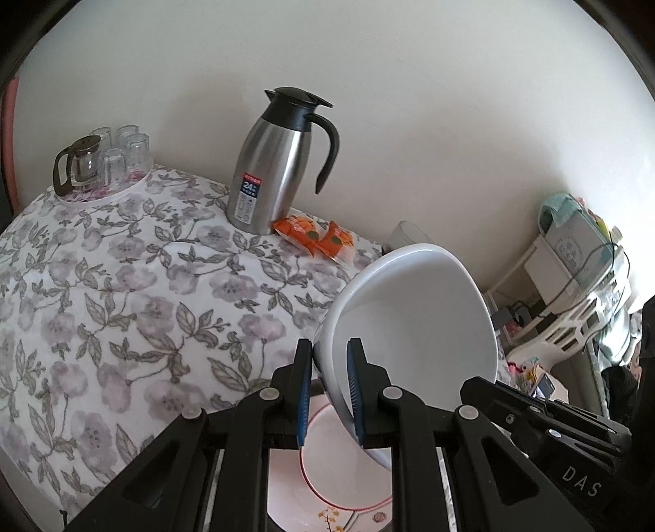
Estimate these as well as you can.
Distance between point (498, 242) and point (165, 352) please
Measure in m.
0.831 metres.

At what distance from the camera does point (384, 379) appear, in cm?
8.7 centimetres.

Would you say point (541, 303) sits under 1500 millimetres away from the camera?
Yes.

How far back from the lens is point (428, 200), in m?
0.567 metres.

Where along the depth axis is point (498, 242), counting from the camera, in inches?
24.5 inches.

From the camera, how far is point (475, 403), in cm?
11.2 centimetres.

